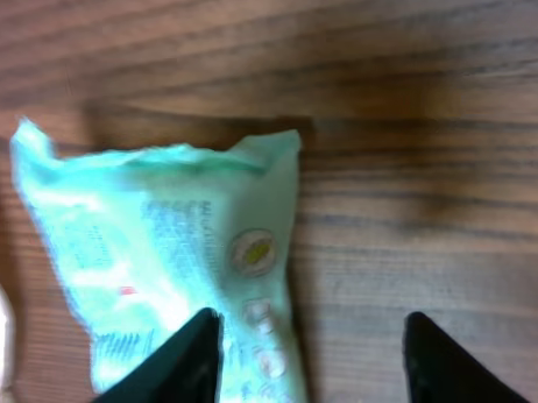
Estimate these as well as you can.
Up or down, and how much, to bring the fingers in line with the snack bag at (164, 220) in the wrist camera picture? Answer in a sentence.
That's 2.7 centimetres up, gripper frame.
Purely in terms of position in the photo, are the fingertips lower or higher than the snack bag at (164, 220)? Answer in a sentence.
The fingertips are lower in the photo.
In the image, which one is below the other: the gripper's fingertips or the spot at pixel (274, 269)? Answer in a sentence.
The gripper's fingertips appear below the spot at pixel (274, 269) in the image.
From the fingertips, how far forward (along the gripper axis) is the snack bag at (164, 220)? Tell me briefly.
0.7 centimetres.
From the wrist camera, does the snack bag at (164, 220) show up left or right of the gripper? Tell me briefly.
From what I can see, left.
